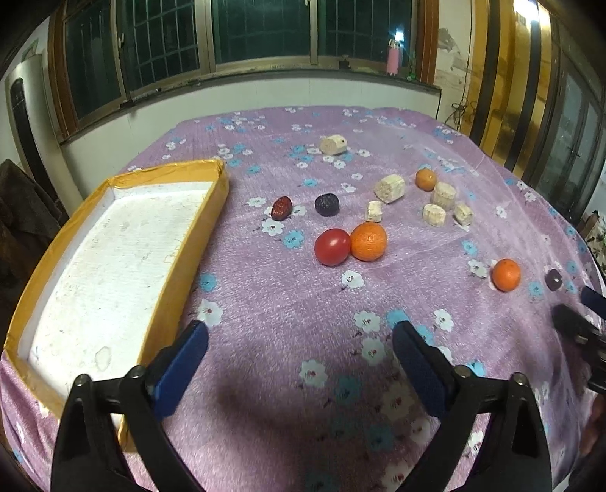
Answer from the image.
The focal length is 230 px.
### From the viewpoint of someone standing in front of the camera but facing away from the lens, on which side, left or right, does the small orange at pixel (425, 179) sit relative to the red tomato at pixel (332, 246)?
right

### A cursor meant for the dark red date was placed on the small orange at pixel (425, 179) by mistake. Which direction, as seen in this photo, corrects it: right or left?
left

### In a depth map where nearer surfaces are rendered brighter, which of the small orange at pixel (425, 179) or the red tomato at pixel (332, 246) would appear darker?
the small orange

